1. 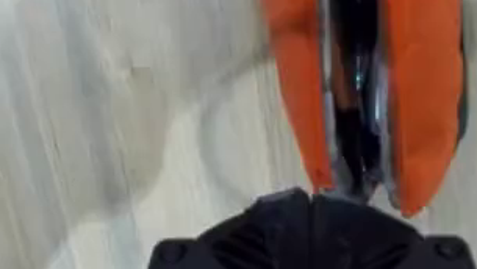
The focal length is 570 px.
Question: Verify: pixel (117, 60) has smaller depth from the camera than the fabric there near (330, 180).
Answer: No

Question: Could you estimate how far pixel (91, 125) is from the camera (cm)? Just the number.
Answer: 36.7

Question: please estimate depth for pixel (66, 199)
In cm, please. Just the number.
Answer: 38.7

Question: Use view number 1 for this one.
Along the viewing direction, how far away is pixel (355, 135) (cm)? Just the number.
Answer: 23.5

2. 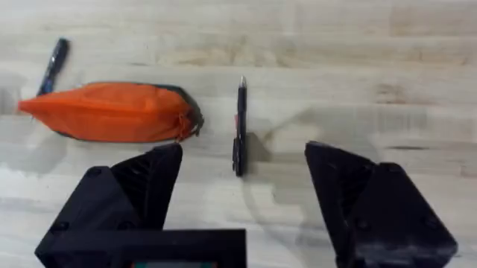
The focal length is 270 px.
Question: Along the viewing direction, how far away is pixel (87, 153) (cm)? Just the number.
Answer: 43.6

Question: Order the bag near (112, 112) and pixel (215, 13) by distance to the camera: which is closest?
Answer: bag near (112, 112)

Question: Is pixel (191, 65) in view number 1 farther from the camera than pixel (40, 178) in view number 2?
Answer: No

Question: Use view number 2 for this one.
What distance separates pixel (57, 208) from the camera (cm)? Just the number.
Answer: 44.3

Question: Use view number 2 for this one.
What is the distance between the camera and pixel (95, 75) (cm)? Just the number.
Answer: 43.6

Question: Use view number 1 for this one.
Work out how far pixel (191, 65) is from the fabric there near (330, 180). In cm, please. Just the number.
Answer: 13.0

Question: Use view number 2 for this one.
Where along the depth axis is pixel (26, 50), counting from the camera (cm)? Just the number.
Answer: 45.5

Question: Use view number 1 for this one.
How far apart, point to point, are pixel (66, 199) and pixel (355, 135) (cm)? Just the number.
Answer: 22.5

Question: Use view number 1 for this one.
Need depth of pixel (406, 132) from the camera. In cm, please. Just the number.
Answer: 21.8

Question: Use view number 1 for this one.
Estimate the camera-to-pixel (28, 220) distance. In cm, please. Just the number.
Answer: 40.2

